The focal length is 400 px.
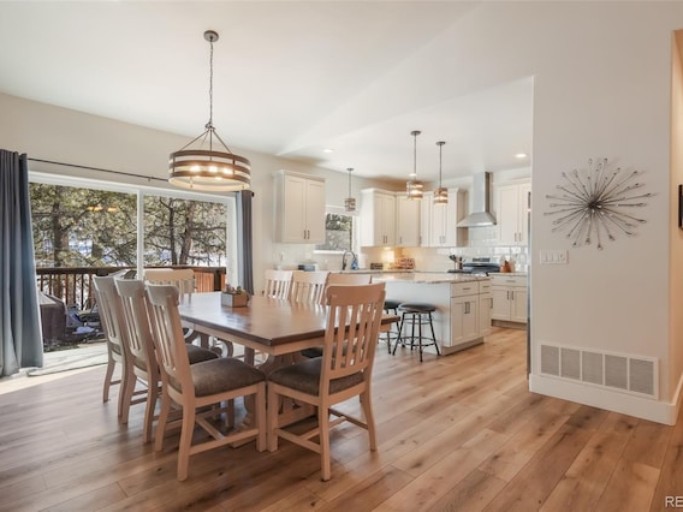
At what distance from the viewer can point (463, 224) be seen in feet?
22.9

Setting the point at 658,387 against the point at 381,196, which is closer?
the point at 658,387

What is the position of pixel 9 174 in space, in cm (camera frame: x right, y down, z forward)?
(-305, -75, 378)

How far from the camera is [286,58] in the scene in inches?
148

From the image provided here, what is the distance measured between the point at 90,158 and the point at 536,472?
4.91 m

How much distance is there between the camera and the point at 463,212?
7359 mm

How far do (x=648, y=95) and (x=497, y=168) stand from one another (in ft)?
13.1

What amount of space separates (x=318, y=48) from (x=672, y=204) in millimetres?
3156

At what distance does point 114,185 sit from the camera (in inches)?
182

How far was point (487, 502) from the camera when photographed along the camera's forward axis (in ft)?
5.95

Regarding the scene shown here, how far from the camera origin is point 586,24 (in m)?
2.97

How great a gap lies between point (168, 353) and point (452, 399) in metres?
2.13

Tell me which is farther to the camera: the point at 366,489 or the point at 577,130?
the point at 577,130

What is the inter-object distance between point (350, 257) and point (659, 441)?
5.38 metres

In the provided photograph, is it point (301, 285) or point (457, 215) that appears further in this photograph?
point (457, 215)

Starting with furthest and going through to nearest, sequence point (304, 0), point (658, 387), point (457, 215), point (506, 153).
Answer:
point (457, 215), point (506, 153), point (304, 0), point (658, 387)

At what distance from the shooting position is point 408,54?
156 inches

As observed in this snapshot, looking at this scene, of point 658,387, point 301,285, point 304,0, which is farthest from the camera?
point 301,285

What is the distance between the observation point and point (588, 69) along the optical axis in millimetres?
2970

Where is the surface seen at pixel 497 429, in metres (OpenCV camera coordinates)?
(1.03, 1.14, 2.57)

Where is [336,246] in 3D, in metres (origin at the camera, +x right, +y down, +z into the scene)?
(-0.09, -0.17, 7.25)

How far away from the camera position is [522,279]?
602 cm

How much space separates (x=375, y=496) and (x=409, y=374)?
6.45 feet
